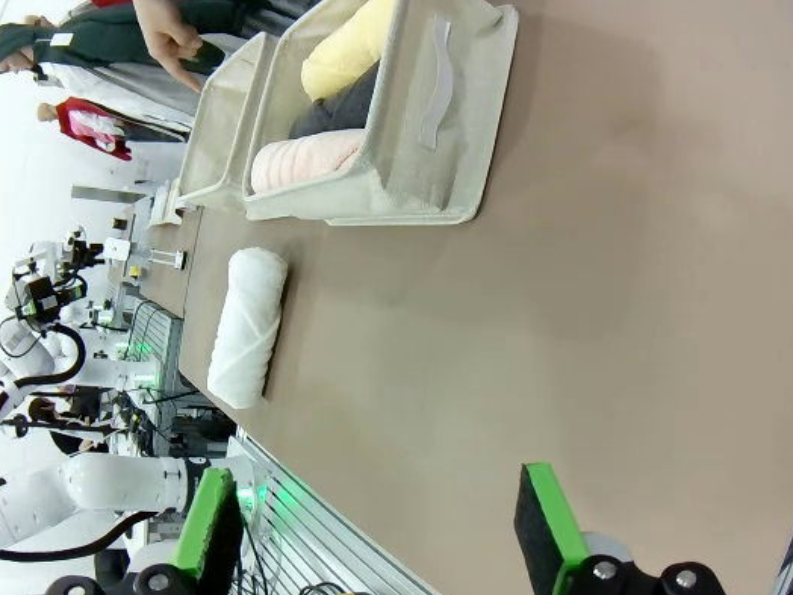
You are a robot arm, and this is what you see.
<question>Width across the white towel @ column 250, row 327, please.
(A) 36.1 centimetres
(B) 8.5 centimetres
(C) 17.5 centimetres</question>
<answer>(B) 8.5 centimetres</answer>
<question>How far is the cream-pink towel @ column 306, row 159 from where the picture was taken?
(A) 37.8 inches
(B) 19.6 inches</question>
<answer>(B) 19.6 inches</answer>
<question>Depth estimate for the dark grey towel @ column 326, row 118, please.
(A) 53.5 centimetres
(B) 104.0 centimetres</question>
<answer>(A) 53.5 centimetres</answer>
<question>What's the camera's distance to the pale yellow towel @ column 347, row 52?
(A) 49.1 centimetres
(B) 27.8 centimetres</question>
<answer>(A) 49.1 centimetres</answer>
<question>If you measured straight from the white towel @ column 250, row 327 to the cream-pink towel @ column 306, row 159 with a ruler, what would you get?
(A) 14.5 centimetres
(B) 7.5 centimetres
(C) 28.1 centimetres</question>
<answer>(C) 28.1 centimetres</answer>
